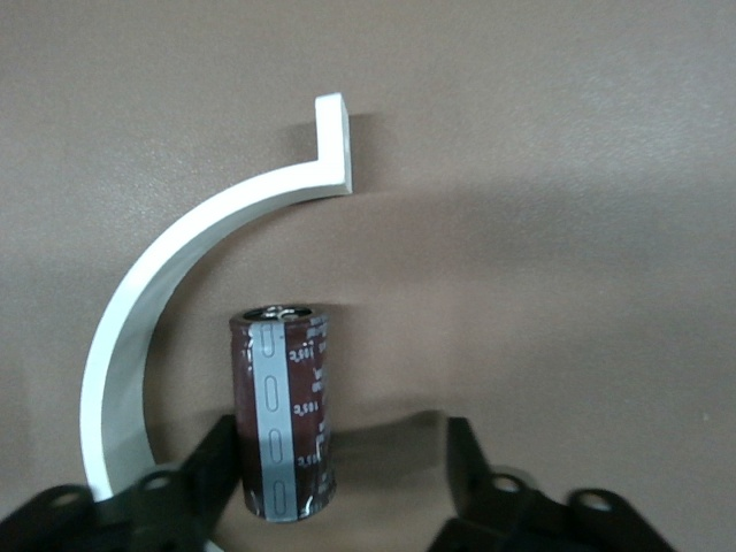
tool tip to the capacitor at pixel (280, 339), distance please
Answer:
62 millimetres away.
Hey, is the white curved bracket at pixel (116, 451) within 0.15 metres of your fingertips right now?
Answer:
Yes
